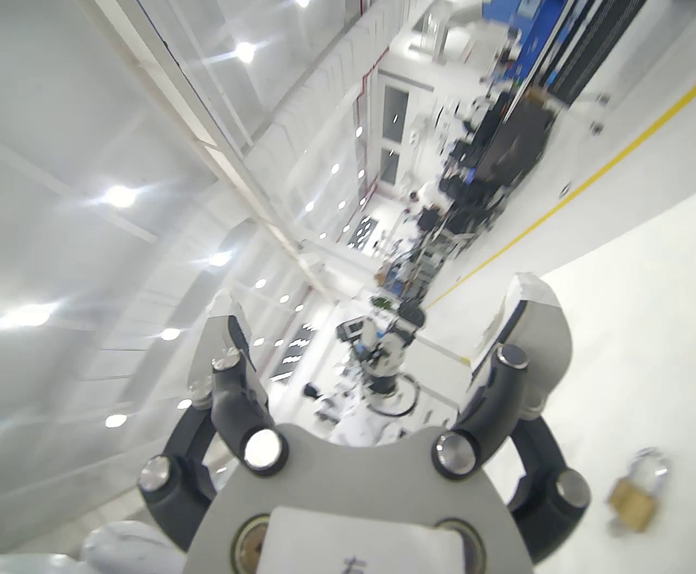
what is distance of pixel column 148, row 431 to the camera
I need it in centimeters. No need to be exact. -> 418 cm
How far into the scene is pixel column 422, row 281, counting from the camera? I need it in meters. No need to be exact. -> 5.94 m
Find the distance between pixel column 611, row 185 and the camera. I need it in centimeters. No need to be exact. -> 161 cm
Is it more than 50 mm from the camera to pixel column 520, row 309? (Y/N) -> Y
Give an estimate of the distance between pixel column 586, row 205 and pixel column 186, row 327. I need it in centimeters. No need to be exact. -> 520 cm
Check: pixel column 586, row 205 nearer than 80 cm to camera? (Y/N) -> N
